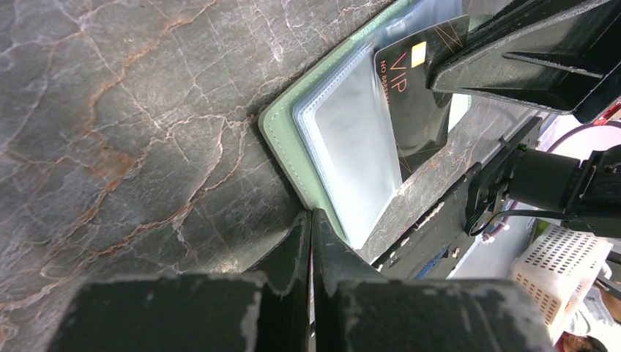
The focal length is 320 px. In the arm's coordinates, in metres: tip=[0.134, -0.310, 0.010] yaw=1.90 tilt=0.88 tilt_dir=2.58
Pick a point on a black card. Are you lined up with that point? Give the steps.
Black card: at (408, 59)
Spot straight below the gripper: (305, 213)
Offset right in the picture ~ 0.054 m
Offset up in the picture ~ 0.068 m
Picture right, in the arm's axes = (cos(yaw), sin(yaw)) = (cos(1.90), sin(1.90)) = (-0.323, 0.946)
Picture up, in the arm's axes = (-sin(yaw), cos(yaw)) = (-0.946, -0.323)
Move = offset right * picture right + offset up * picture up = 0.054 * (-0.323, 0.946) + 0.068 * (-0.946, -0.323) = (-0.082, 0.029) m
Goal = tip + move = (0.134, -0.310) + (-0.082, 0.029) = (0.052, -0.281) m
Distance to move = sqrt((-0.082)**2 + 0.029**2) = 0.087 m
Lined up (within 0.02 m)? 0.087 >= 0.02, so no
